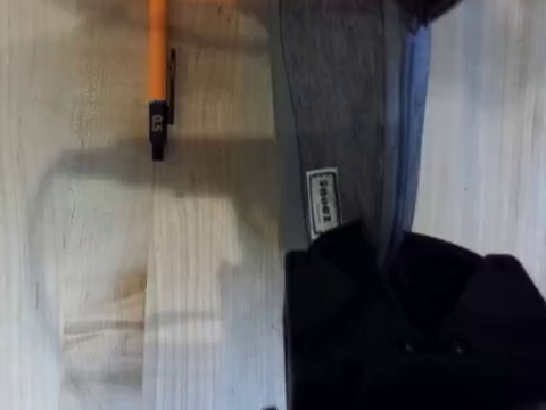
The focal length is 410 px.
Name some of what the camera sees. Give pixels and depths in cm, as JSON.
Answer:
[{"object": "bag", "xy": [341, 114], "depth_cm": 19.0}, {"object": "orange pen", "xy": [156, 68], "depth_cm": 24.1}]

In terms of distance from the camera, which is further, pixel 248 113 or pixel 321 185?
pixel 248 113

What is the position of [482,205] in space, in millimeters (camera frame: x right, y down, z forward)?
(141, 0, 278)

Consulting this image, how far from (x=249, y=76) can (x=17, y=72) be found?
0.435ft

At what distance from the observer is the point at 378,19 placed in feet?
0.57

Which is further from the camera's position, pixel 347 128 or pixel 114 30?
pixel 114 30

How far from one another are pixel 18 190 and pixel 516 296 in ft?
0.83

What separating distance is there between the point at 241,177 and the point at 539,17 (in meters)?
0.23

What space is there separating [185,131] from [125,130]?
0.04 metres

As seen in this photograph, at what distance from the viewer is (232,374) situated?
0.26m

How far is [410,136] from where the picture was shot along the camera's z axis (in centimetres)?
17.2

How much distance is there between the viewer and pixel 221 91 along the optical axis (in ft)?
0.83

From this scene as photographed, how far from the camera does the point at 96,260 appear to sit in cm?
24.4

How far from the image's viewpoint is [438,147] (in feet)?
0.90

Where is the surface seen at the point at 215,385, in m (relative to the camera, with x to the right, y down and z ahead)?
(-0.035, 0.111, 0.254)

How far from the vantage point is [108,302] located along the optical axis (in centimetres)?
24.6

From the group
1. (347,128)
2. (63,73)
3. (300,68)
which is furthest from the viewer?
(63,73)

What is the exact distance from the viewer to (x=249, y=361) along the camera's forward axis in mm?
257
